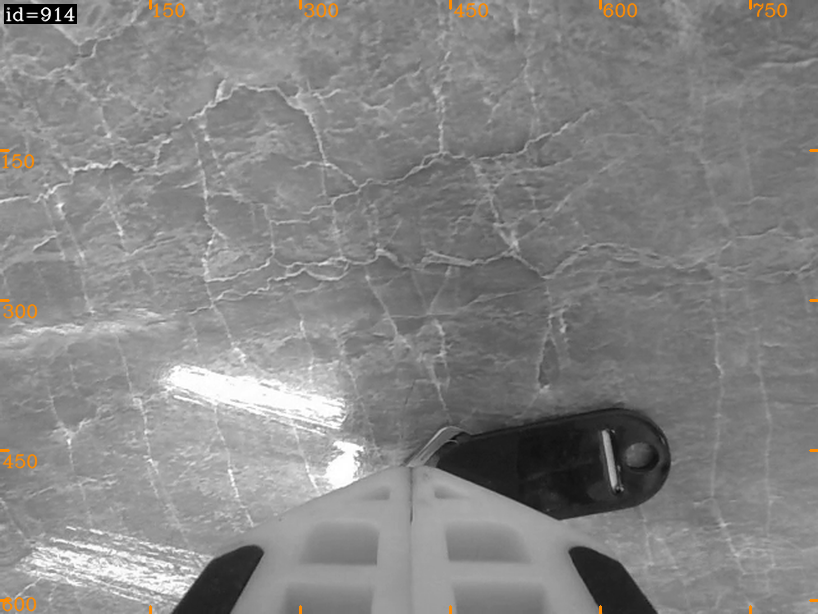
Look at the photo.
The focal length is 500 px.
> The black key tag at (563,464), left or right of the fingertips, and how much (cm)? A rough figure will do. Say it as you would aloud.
three centimetres to the right
